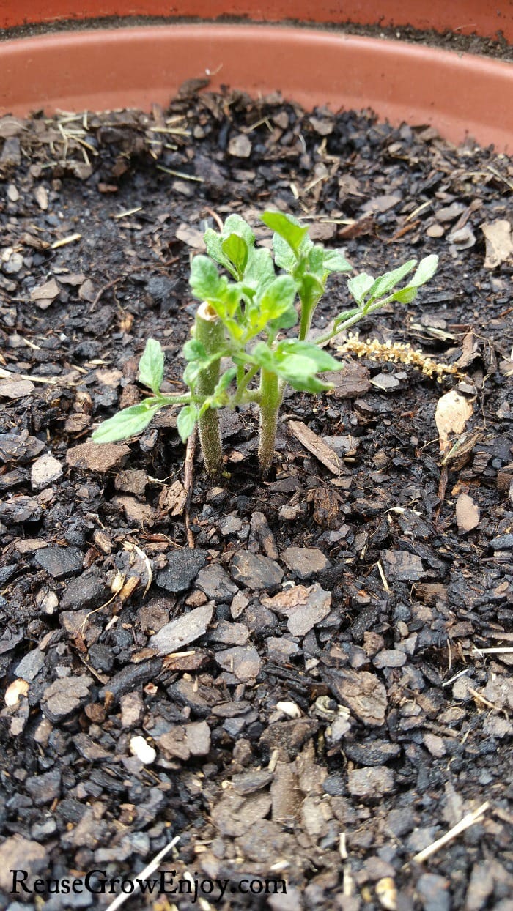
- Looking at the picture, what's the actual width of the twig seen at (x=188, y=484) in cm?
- 0.3cm
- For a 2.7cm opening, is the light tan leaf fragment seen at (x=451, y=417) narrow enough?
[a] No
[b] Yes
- [b] Yes
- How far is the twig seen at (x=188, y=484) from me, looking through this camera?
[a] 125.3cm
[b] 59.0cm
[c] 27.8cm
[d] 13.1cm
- [c] 27.8cm
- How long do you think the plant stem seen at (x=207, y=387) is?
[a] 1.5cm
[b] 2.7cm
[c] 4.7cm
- [c] 4.7cm
